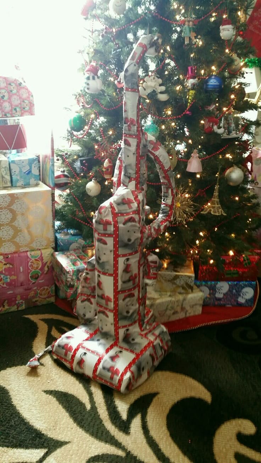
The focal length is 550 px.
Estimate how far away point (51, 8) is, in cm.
212.1
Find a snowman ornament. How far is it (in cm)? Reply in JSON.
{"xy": [93, 79], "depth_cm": 186.2}
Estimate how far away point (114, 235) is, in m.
1.566
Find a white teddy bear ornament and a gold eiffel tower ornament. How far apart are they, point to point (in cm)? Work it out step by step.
White teddy bear ornament: at (152, 86), depth ≈ 183.5 cm
Gold eiffel tower ornament: at (214, 203), depth ≈ 192.1 cm
Offset across the image ≈ 44.3 cm
Depth offset = 192.1 - 183.5 = 8.6 cm
Distance = √(offset across the image² + depth offset²) = √(44.3² + 8.6²) = 45.1 cm
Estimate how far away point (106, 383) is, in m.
1.611
